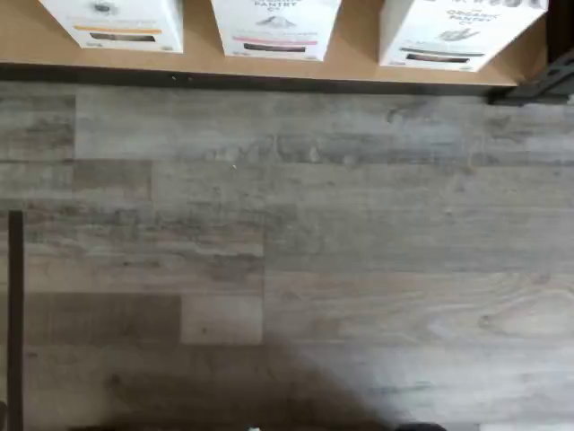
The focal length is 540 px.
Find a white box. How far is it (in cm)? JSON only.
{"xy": [459, 30], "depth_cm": 53.9}
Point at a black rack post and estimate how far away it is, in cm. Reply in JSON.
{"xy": [538, 85], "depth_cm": 66.7}
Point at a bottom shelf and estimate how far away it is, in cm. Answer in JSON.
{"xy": [359, 49], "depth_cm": 66.6}
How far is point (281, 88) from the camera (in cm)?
71.8
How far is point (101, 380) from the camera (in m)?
0.70
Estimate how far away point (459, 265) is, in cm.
72.7
